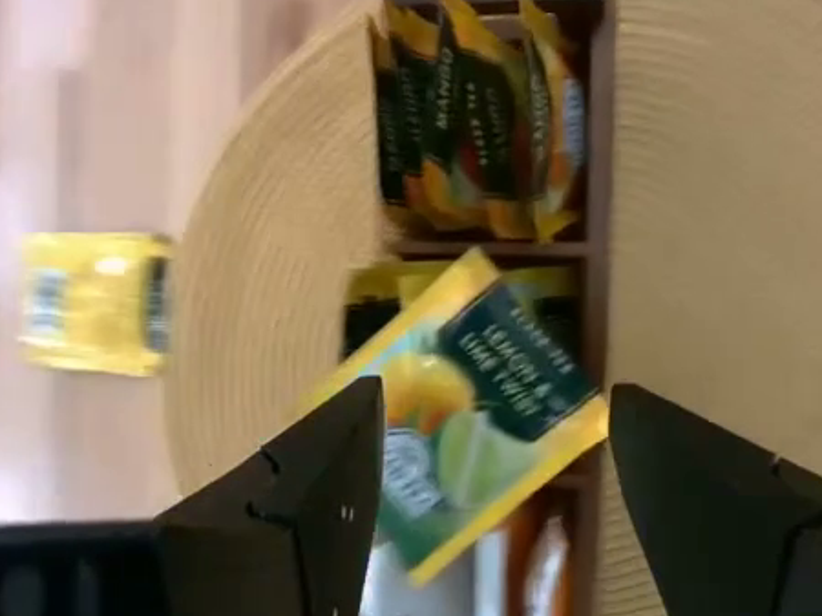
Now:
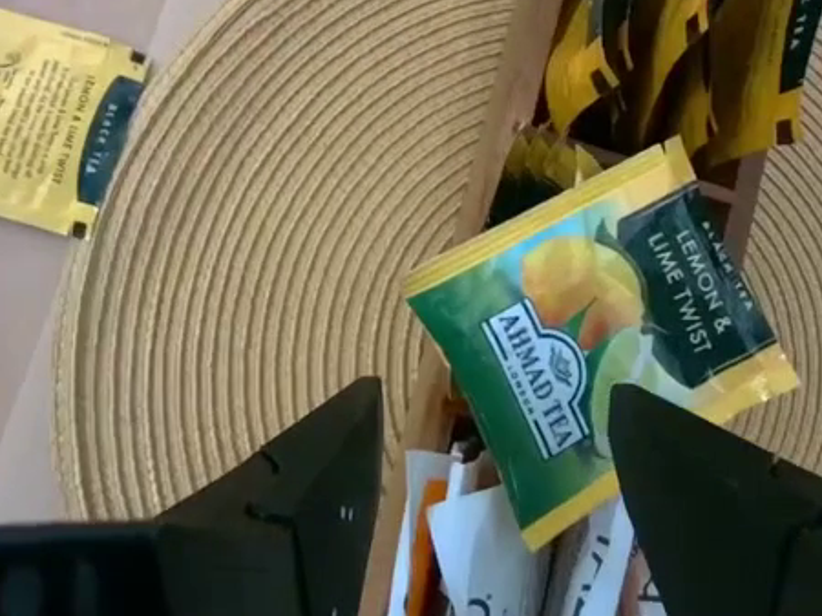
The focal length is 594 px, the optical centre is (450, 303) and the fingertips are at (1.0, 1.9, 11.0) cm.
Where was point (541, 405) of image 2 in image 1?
[398, 484]
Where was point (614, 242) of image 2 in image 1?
[434, 350]
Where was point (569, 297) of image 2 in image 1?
[403, 401]
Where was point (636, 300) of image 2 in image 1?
[462, 388]
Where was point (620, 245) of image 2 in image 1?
[439, 351]
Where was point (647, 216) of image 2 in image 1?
[459, 321]
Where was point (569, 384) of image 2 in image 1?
[416, 465]
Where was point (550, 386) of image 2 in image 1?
[402, 469]
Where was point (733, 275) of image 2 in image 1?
[548, 346]
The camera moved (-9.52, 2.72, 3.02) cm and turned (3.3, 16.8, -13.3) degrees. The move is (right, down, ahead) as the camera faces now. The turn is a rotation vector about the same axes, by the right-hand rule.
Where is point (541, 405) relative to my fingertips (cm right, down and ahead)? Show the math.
Same point in image 1: (398, 484)
Lens distortion: small
Corrected for the turn = (398, 484) rotated by (-3.3, -16.8, 13.3) degrees = (160, 499)
Parallax in x = 160 − 541 = -381 px
Pixels from centre = 160 − 450 = -290 px
Depth = (focal length × move right − pixels from centre × move ahead) / parallax = (594 × (-9.52) − (-290) × 3.02) / (-381) = (-5654.88 − (-875.8)) / (-381) = -4779.08 / (-381) = 12.5 cm
Right of the camera = (x − centre x) × depth / focal length = (541 − 450) × 12.5 / 594 = 1.9 cm
Down from the camera = (y − centre y) × depth / focal length = (405 − 303) × 12.5 / 594 = 2.1 cm
From the fingertips = (right, down, depth) − fingertips = (1.9, 2.1, 12.5) − (1.0, 1.9, 11.0) = (0.9, 0.2, 1.5) cm
Between the fingers? maybe
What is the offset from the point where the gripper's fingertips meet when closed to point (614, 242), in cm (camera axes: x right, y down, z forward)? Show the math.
Same point in image 1: (434, 350)
Lens distortion: small
Corrected for the turn = (434, 350) rotated by (-3.3, -16.8, 13.3) degrees = (238, 362)
Parallax in x = 238 − 614 = -376 px
Pixels from centre = 238 − 450 = -212 px
Depth = (focal length × move right − pixels from centre × move ahead) / parallax = (594 × (-9.52) − (-212) × 3.02) / (-376) = (-5654.88 − (-640.24)) / (-376) = -5014.64 / (-376) = 13.3 cm
Right of the camera = (x − centre x) × depth / focal length = (614 − 450) × 13.3 / 594 = 3.7 cm
Down from the camera = (y − centre y) × depth / focal length = (242 − 303) × 13.3 / 594 = -1.4 cm
From the fingertips = (right, down, depth) − fingertips = (3.7, -1.4, 13.3) − (1.0, 1.9, 11.0) = (2.7, -3.3, 2.3) cm
Between the fingers? no
